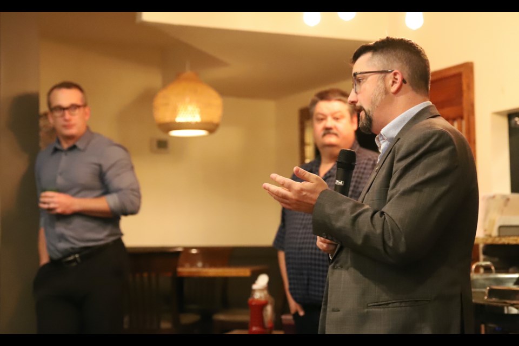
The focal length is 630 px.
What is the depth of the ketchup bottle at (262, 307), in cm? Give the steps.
Endpoints: (261, 274), (261, 333)
Real size: about 32.4 cm
Size in pixels = 333 - 274 = 59 px
Distance from the camera = focal length * real size / size in pixels = 630 * 32.4 / 59 = 346.0 cm
